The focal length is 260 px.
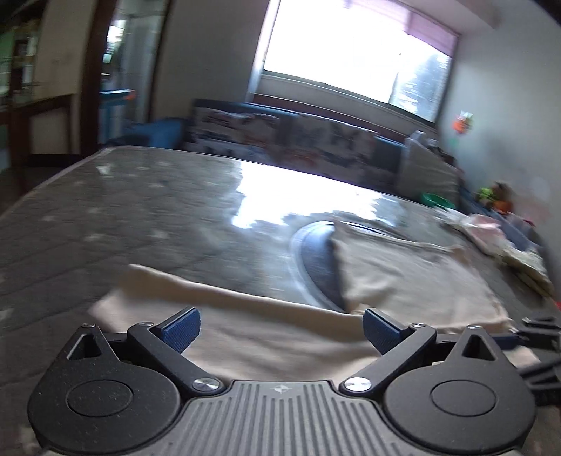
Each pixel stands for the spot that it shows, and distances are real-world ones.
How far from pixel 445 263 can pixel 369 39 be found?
2.847 m

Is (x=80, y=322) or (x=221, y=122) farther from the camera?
(x=221, y=122)

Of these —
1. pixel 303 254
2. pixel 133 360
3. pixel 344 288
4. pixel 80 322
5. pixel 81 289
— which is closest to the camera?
pixel 133 360

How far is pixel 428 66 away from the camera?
6.945ft

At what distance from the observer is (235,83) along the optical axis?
1687mm

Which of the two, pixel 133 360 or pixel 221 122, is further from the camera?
pixel 221 122

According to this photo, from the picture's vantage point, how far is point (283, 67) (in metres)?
2.220

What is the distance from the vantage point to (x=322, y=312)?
0.733 feet

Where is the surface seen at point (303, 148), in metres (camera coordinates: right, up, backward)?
(0.155, 0.692, -1.747)

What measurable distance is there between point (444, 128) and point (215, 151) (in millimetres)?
2489

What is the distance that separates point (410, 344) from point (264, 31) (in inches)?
88.54

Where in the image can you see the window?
(351, 42)

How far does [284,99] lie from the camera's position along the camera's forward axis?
1.960 meters

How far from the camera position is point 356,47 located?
207.9 cm

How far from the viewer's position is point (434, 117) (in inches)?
96.34

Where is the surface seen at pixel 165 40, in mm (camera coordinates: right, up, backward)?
(-916, 1617, -1411)

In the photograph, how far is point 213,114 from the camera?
1612mm

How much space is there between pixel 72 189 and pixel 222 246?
1.013 feet
